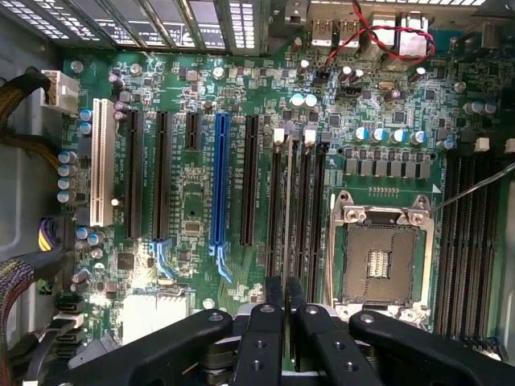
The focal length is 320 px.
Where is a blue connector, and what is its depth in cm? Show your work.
Pixel: (222, 122)
Edge pixels: (219, 113), (220, 274)
Apparent size = √((220 - 219)² + (274 - 113)²) = 161 px
Actual size ≈ 10.7 cm
Depth = focal length · actual size / apparent size = 320 · 10.7 / 161 = 21.3 cm
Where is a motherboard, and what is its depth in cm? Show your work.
Pixel: (226, 172)
Edge pixels: (60, 195), (445, 180)
Apparent size = √((445 - 60)² + (195 - 180)²) = 385 px
Actual size ≈ 26.9 cm
Depth = focal length · actual size / apparent size = 320 · 26.9 / 385 = 22.4 cm
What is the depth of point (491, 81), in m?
0.221
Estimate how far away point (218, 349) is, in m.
0.097
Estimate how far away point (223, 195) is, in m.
0.216
